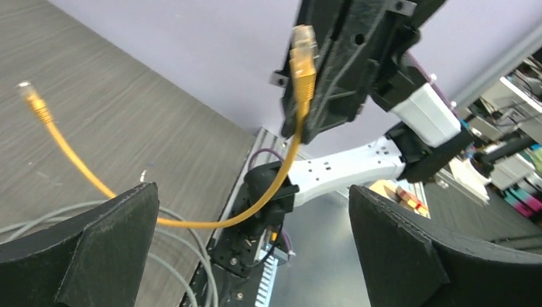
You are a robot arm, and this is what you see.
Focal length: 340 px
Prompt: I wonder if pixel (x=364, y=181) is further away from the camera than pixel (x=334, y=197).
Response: Nope

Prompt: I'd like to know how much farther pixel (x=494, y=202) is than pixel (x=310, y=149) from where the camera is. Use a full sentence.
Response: Along the viewing axis, pixel (x=494, y=202) lies beyond pixel (x=310, y=149) by 3177 millimetres.

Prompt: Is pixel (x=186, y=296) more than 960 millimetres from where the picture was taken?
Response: Nope

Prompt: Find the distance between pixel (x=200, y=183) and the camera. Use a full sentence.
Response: Pixel (x=200, y=183) sits 632 millimetres from the camera.

